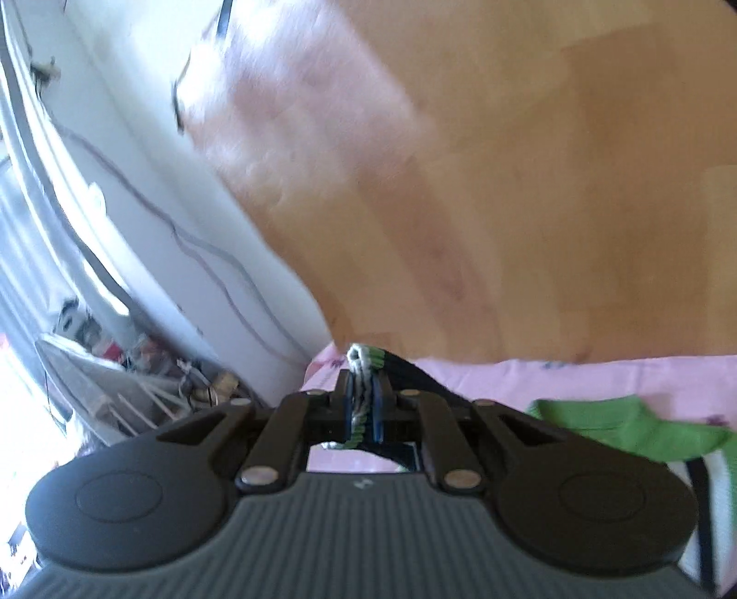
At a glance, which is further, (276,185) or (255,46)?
(276,185)

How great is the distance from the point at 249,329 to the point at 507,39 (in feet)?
2.498

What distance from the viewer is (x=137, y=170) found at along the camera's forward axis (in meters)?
0.633

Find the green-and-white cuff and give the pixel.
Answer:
(362, 357)

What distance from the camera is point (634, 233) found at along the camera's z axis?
241 mm

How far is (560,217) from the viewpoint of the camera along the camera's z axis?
0.284 m

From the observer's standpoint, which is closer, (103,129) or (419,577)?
(419,577)

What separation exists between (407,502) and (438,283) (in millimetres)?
408

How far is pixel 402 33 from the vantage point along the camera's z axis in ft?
0.790

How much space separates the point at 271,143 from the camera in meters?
0.425

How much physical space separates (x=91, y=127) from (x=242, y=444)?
858 mm

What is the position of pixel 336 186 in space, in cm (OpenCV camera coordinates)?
(-2.2, -14.1, 42.5)

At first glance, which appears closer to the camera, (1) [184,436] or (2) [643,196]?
(1) [184,436]

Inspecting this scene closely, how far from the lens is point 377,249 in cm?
46.4

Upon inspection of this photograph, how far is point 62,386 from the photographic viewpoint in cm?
52.0

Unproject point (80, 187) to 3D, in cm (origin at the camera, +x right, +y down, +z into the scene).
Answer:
(-63.6, -25.6, 58.7)

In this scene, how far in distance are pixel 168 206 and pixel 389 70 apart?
606 millimetres

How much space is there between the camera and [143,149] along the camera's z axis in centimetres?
63.0
